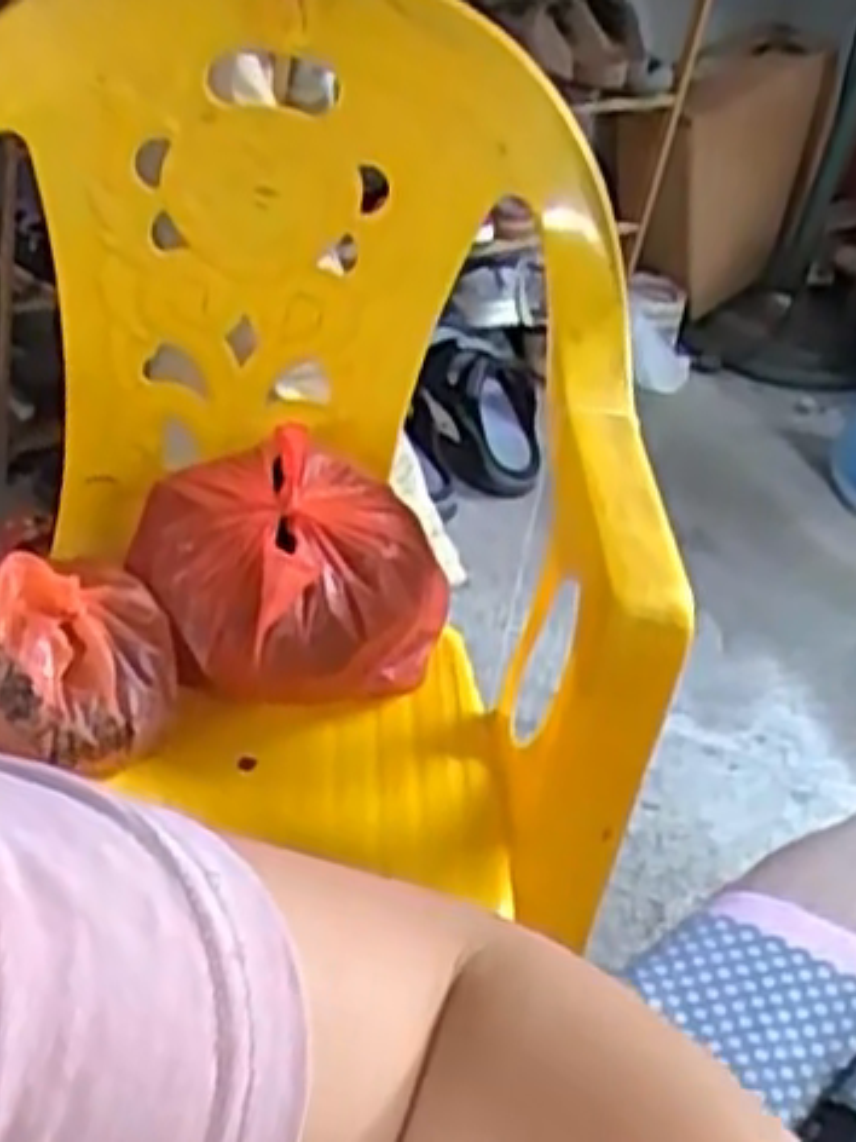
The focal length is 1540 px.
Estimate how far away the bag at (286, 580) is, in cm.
107.9
